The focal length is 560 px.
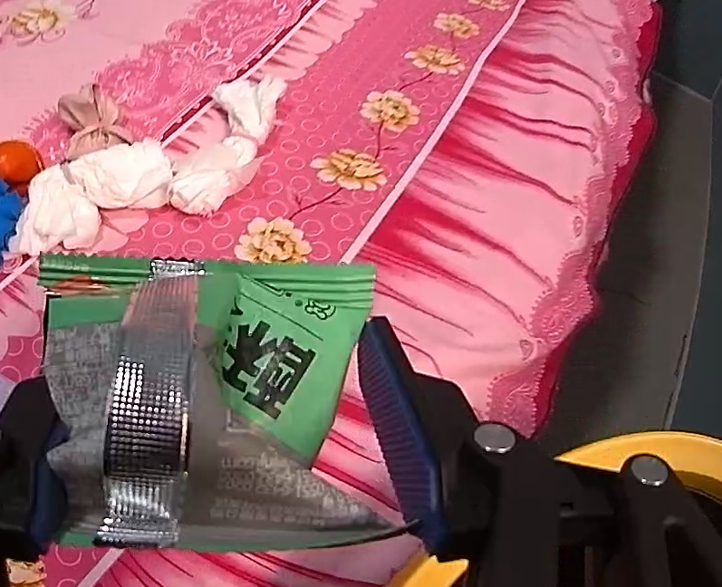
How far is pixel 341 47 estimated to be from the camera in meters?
0.505

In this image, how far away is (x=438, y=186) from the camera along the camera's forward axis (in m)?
0.412

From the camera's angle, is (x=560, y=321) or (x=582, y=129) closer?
(x=560, y=321)

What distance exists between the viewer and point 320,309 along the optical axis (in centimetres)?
12.1

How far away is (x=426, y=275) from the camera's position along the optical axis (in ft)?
1.195

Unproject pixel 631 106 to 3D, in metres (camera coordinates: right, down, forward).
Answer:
(0.287, -0.172, 0.502)

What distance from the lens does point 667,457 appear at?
0.233 m

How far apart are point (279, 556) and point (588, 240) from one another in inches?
12.52

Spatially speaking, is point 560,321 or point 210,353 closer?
point 210,353

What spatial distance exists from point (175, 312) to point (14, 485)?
0.046m

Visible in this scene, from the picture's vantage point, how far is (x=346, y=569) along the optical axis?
261 millimetres

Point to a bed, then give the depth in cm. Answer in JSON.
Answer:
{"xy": [553, 179], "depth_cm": 42.7}

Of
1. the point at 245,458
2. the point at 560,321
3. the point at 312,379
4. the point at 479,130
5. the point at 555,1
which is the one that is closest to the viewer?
the point at 245,458

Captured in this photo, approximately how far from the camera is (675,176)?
1186 mm

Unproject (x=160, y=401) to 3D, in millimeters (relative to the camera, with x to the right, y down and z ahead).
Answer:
(-32, 19, 86)

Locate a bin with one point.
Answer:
(716, 469)

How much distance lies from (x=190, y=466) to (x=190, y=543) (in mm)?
14

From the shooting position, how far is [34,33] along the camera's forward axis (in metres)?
0.514

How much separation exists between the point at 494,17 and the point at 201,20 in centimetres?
33.1
